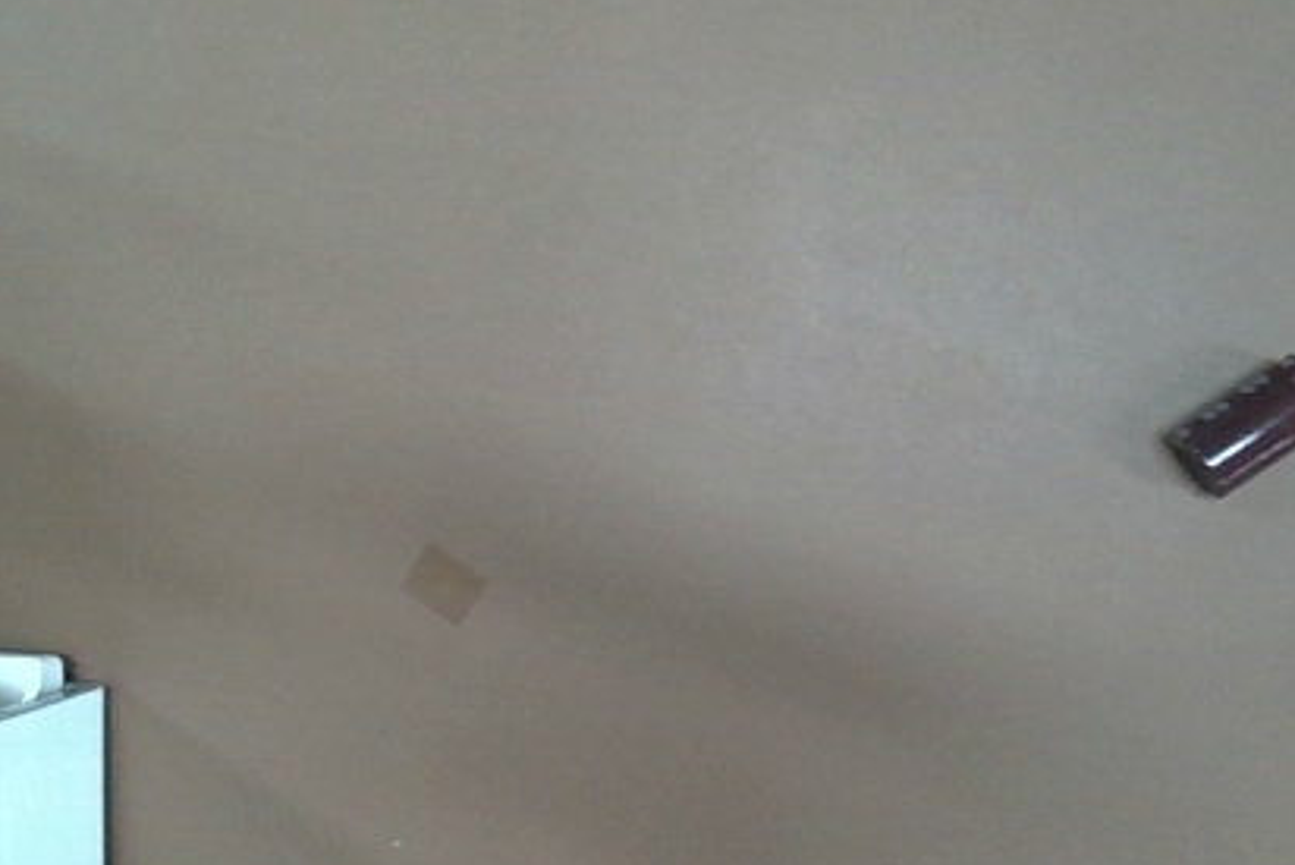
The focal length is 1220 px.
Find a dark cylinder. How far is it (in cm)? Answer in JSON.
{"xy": [1255, 423], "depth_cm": 43.3}
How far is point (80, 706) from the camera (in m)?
0.514
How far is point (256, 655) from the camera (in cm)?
52.7
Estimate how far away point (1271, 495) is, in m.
0.460
